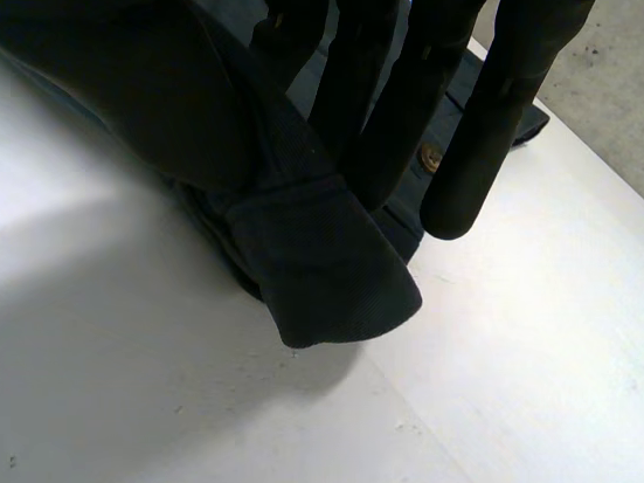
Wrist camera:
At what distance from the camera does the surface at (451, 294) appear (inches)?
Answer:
8.5 inches
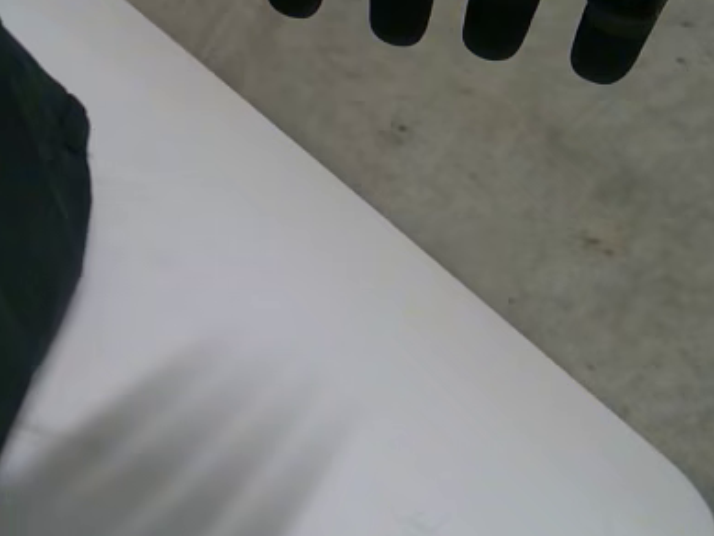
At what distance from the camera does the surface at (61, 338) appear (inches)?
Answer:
12.3 inches
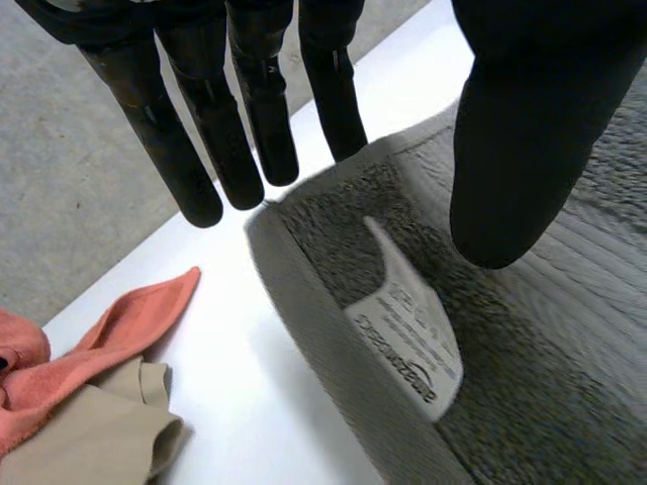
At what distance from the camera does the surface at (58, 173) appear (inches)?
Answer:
21.7 inches
